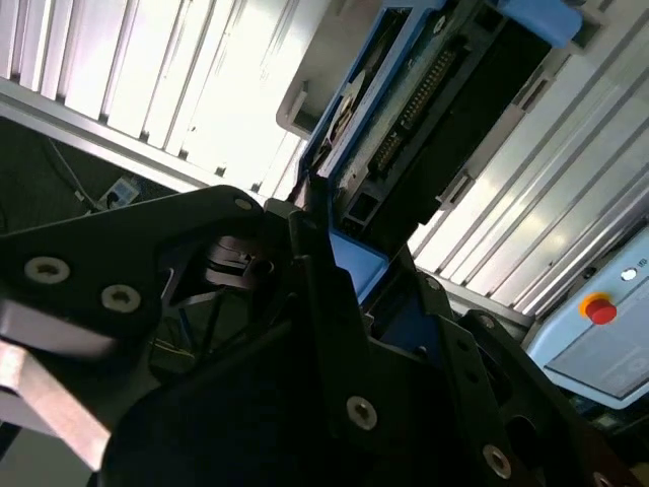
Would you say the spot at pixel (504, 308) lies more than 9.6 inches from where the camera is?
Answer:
yes
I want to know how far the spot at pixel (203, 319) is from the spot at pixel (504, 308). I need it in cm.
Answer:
Estimated: 115.2 centimeters.
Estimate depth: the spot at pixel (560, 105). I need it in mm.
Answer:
The spot at pixel (560, 105) sits about 391 millimeters away.
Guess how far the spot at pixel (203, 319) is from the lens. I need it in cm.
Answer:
144.5 centimeters, roughly.
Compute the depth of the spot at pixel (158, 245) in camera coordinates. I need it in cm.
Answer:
Its depth is about 8.2 centimeters.
